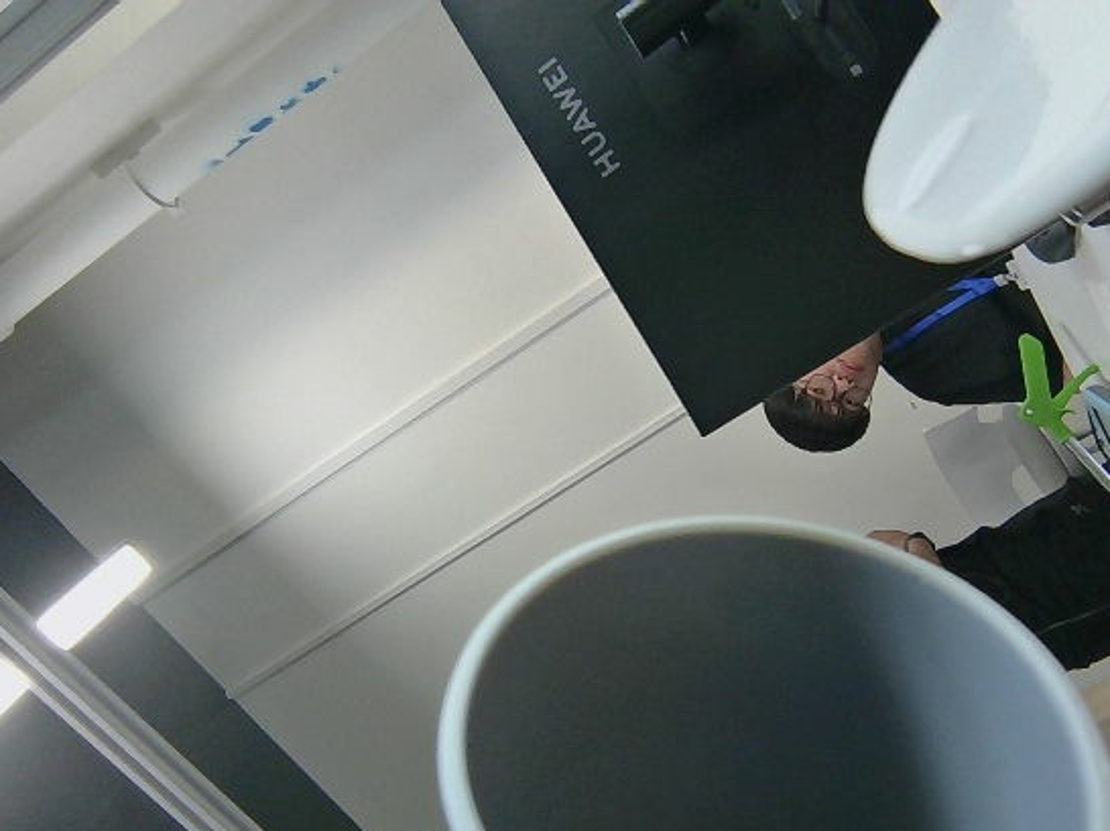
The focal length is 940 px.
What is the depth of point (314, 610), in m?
3.028
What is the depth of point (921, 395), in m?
1.784
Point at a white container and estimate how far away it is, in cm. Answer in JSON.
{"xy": [749, 746], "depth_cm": 15.8}
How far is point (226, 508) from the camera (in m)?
2.916
